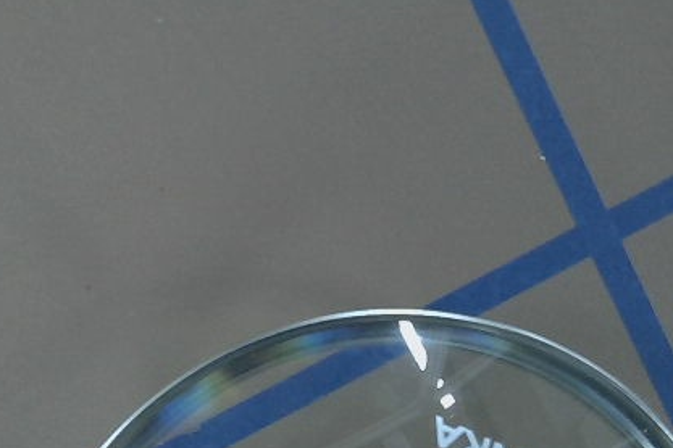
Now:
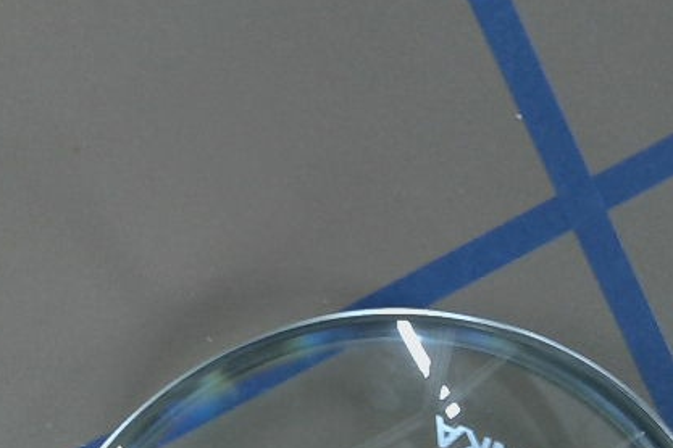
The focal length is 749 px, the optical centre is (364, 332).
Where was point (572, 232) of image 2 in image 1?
[590, 259]
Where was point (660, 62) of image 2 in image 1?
[668, 109]
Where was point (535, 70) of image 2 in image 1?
[556, 117]
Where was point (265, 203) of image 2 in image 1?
[320, 235]
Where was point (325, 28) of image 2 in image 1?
[373, 83]
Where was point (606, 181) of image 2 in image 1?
[620, 213]
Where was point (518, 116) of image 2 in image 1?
[542, 158]
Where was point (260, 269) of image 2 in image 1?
[316, 292]
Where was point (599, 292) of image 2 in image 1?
[615, 312]
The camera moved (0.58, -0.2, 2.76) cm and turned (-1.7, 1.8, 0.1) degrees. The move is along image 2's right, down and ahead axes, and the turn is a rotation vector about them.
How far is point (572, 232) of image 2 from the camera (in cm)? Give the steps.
Same point in image 1: (590, 259)
Lens distortion: small
With the camera's turn undone = (590, 259) rotated by (1.7, -1.8, -0.1) degrees = (565, 237)
Shift in x = 565 - 572 = -7 px, too small to triangulate
Depth by eye: about 20.4 cm
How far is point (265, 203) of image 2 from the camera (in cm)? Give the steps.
Same point in image 1: (320, 235)
Lens distortion: small
With the camera's turn undone = (320, 235) rotated by (1.7, -1.8, -0.1) degrees = (296, 212)
Shift in x = 296 - 265 = 31 px
Pixels from centre = 296 - 364 = -68 px
Depth = (focal length * move right - pixels from centre * move ahead) / shift = (749 * 0.58 - (-68) * 2.76) / 31 = (434.42 - (-187.68)) / 31 = 622.1 / 31 = 20.1 cm
